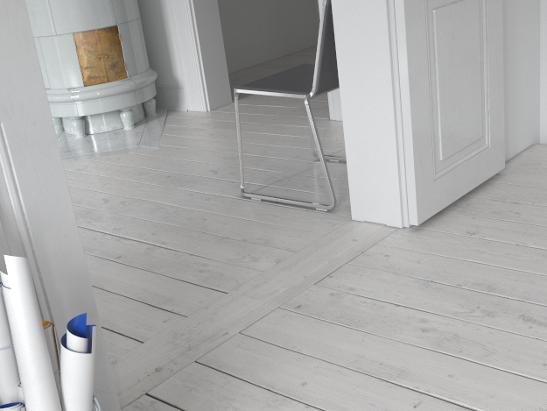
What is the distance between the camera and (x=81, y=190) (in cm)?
371

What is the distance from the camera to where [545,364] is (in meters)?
1.84

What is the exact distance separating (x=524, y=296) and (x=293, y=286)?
2.22 feet

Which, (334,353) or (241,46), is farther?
(241,46)

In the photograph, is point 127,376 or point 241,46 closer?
point 127,376

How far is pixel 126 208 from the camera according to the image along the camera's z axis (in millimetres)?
3365

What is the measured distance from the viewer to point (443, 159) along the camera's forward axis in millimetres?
2756

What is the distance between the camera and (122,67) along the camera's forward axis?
4.70 meters

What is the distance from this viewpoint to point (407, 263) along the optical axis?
2471 millimetres

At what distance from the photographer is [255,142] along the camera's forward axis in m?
4.14

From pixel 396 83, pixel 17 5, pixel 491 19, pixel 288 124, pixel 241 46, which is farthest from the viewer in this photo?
pixel 241 46

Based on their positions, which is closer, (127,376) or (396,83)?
(127,376)

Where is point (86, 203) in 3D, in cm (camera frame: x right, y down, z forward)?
(-85, -1, 350)

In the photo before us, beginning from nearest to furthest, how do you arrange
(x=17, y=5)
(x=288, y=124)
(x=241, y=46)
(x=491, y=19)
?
(x=17, y=5) < (x=491, y=19) < (x=288, y=124) < (x=241, y=46)

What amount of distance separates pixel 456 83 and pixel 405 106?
303 mm

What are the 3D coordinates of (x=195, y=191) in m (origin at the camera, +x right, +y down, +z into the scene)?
(-0.35, -0.06, 3.46)

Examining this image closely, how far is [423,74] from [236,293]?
0.94 meters

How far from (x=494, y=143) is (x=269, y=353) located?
1.46m

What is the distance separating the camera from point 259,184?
11.3 ft

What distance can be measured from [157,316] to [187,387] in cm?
44

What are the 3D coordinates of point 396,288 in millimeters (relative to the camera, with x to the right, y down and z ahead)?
(364, 248, 2315)

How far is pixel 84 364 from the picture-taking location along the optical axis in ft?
4.09

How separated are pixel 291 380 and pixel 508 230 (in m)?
1.08
